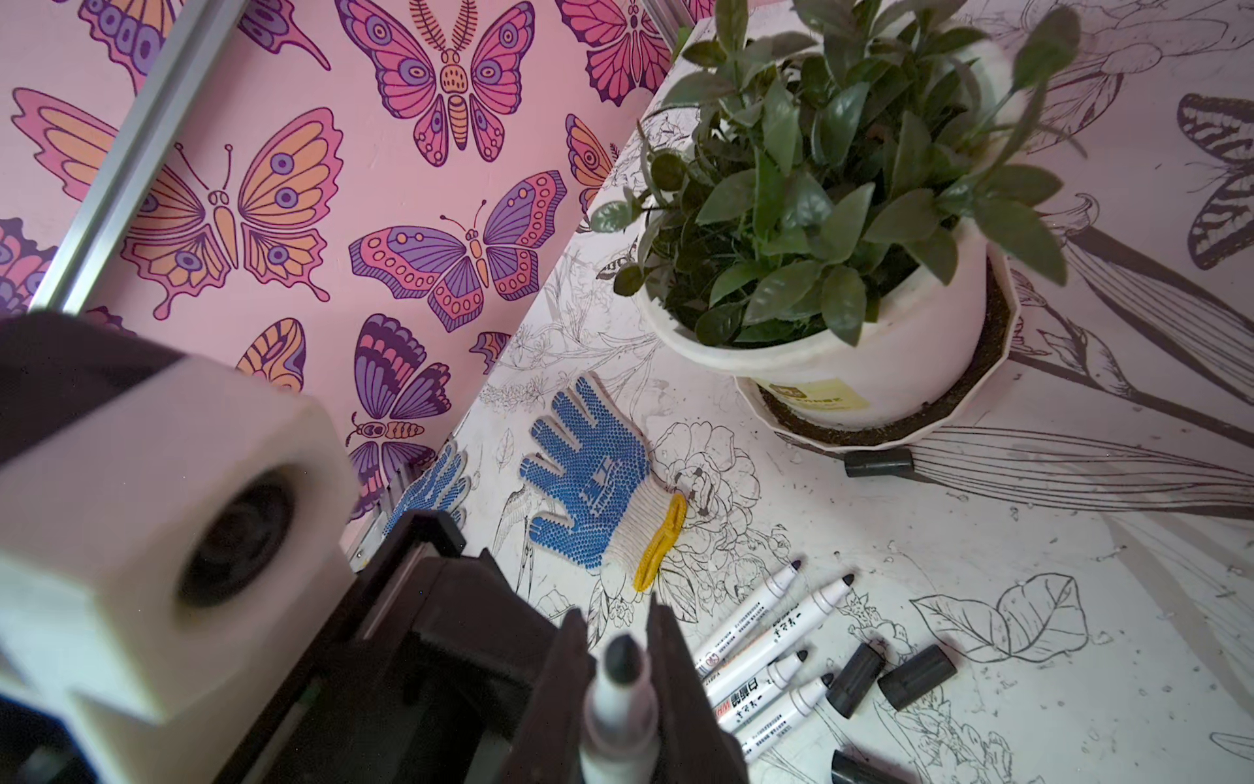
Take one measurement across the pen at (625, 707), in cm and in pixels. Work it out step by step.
Real size ≈ 1.2 cm
Opposite edges: (583, 707), (658, 707)
Size in pixels = 658 - 583 = 75 px
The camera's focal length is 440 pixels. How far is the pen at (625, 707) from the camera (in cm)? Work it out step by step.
Depth = focal length · real size / size in pixels = 440 · 1.2 / 75 = 7.0 cm
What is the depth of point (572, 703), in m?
0.068
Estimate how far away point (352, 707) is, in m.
0.093
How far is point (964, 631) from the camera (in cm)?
21.6
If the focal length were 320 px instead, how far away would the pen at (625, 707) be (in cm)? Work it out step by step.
Depth = focal length · real size / size in pixels = 320 · 1.2 / 75 = 5.1 cm
